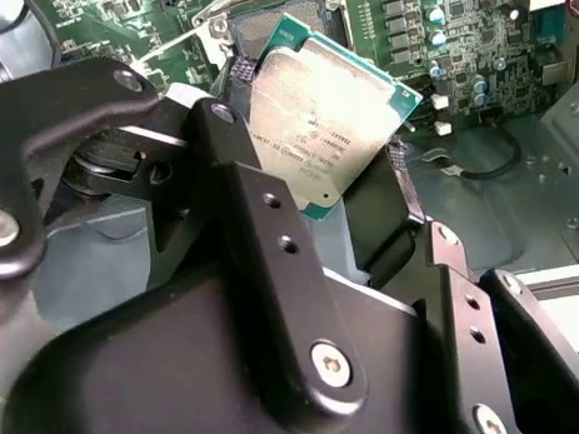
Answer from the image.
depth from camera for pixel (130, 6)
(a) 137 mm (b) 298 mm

(b)

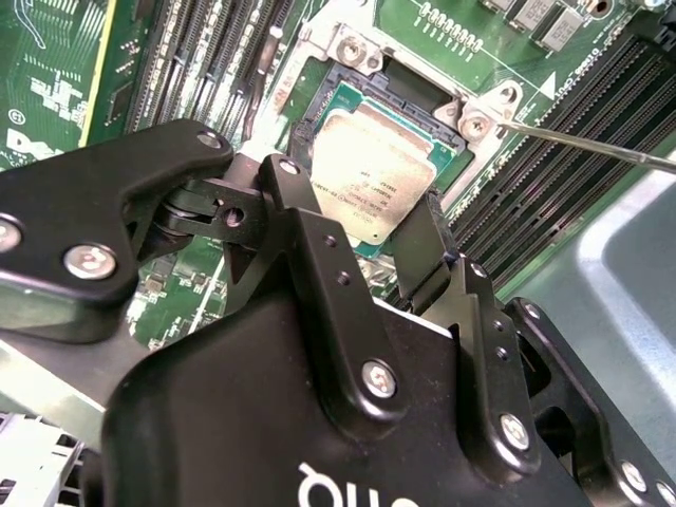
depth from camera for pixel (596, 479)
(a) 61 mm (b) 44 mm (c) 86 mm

(c)

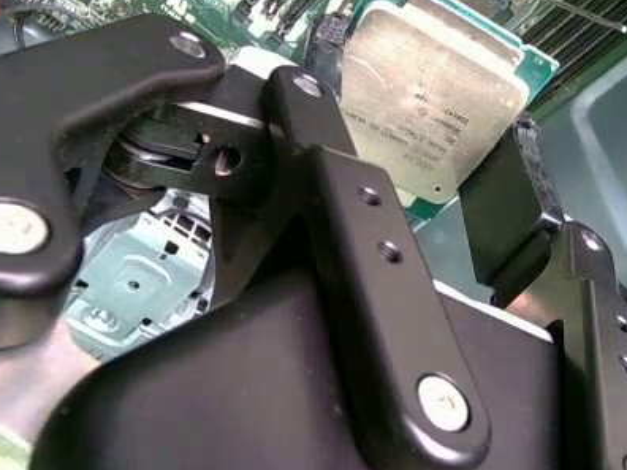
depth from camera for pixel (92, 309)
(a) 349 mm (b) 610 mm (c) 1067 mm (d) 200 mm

(a)

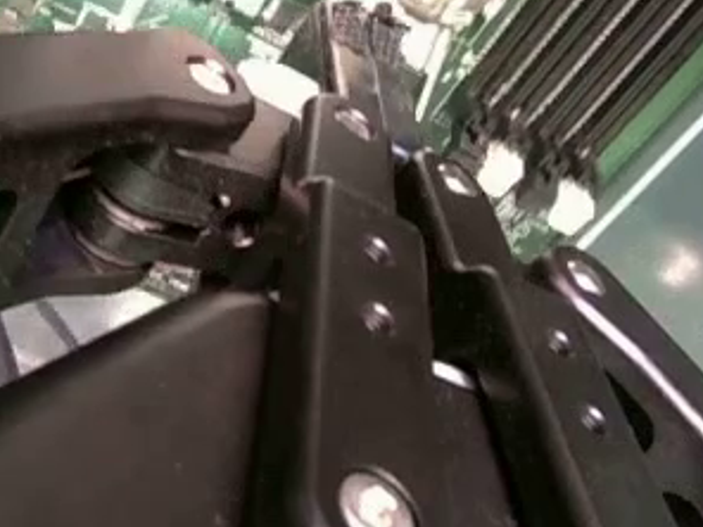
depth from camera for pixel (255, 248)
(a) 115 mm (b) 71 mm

(a)

